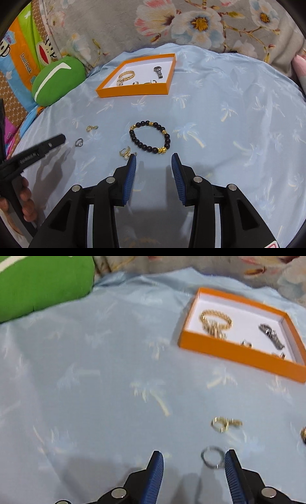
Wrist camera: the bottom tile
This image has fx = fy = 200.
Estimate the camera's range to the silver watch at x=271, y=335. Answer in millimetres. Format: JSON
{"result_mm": 324}

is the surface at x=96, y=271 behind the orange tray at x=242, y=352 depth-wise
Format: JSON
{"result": true}

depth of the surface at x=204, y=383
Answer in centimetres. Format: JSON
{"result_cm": 22}

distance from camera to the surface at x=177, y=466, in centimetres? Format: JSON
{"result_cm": 14}

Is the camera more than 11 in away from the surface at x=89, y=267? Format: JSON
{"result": true}

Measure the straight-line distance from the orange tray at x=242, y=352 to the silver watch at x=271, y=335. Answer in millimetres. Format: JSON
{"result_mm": 133}

